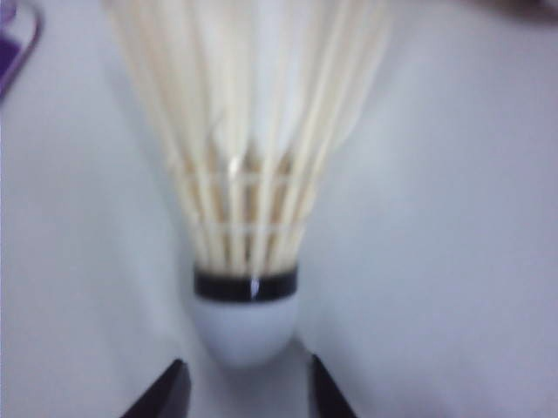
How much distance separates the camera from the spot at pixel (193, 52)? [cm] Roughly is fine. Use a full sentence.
By my estimate, the spot at pixel (193, 52) is 12 cm from the camera.

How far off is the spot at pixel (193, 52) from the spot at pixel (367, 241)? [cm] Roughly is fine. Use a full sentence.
The Euclidean distance from the spot at pixel (367, 241) to the spot at pixel (193, 52) measures 8 cm.

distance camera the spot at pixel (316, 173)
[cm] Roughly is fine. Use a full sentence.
The camera is separated from the spot at pixel (316, 173) by 11 cm.

